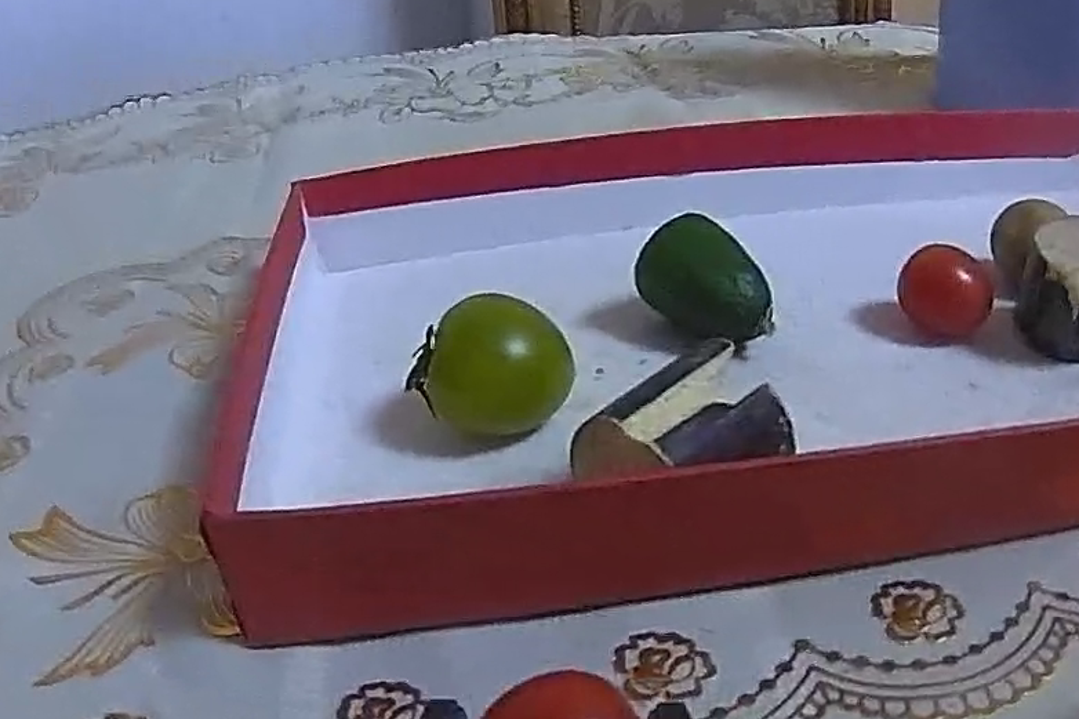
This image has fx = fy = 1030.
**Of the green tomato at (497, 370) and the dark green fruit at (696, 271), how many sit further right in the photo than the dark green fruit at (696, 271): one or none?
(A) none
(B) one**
(A)

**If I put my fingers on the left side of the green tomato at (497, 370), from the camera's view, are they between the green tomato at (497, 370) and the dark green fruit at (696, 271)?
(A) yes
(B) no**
(B)

